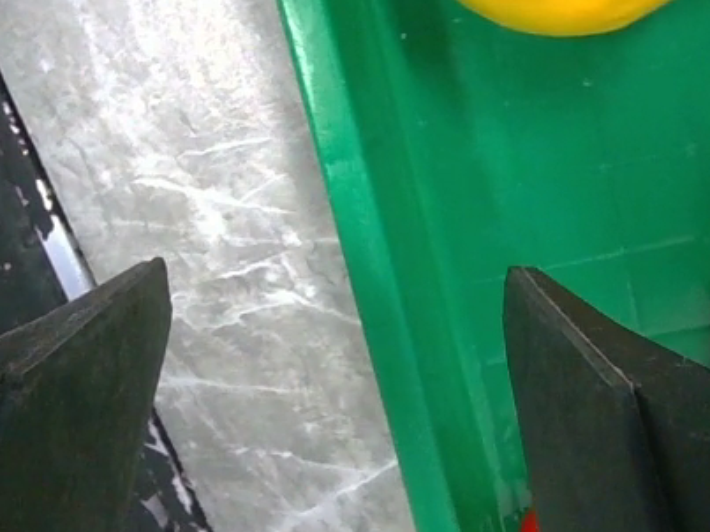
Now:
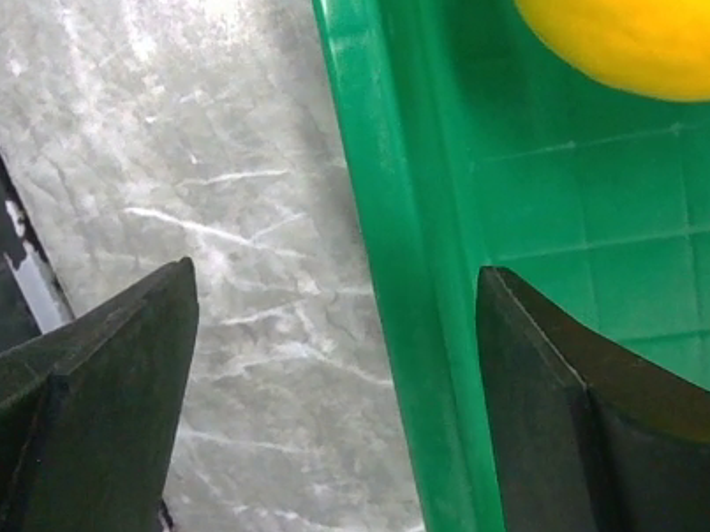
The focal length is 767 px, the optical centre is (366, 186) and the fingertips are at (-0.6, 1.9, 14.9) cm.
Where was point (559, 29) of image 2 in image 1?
out of view
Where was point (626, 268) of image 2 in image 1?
[555, 202]
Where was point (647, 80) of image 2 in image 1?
[528, 15]
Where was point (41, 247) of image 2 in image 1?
[66, 219]
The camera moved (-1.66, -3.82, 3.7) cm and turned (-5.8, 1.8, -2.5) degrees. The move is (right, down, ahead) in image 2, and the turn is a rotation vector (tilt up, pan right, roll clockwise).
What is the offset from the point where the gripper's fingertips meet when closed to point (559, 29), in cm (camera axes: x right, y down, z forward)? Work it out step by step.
In image 1: out of view, so can't triangulate
Depth ≈ 13.7 cm
Right of the camera = (x − centre x) × depth / focal length = (559 − 366) × 13.7 / 767 = 3.4 cm
Down from the camera = (y − centre y) × depth / focal length = (29 − 186) × 13.7 / 767 = -2.8 cm
From the fingertips = (right, down, depth) − fingertips = (3.4, -2.8, 13.7) − (-0.6, 1.9, 14.9) = (4.0, -4.7, -1.2) cm
Would the fingertips close on that exact spot? no
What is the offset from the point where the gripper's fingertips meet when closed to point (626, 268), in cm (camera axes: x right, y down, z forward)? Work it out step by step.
In image 1: (555, 202)
Lens distortion: small
With the camera's turn undone = (555, 202) rotated by (5.8, -1.8, 2.5) degrees = (531, 132)
Parallax in y = 132 − 268 = -136 px
Pixels from centre = 132 − 186 = -54 px
Depth = (focal length × move down − pixels from centre × move ahead) / parallax = (767 × (-3.82) − (-54) × 3.7) / (-136) = (-2929.94 − (-199.8)) / (-136) = -2730.14 / (-136) = 20.1 cm
Right of the camera = (x − centre x) × depth / focal length = (626 − 366) × 20.1 / 767 = 6.8 cm
Down from the camera = (y − centre y) × depth / focal length = (268 − 186) × 20.1 / 767 = 2.1 cm
From the fingertips = (right, down, depth) − fingertips = (6.8, 2.1, 20.1) − (-0.6, 1.9, 14.9) = (7.4, 0.2, 5.2) cm
Would the fingertips close on that exact spot? no
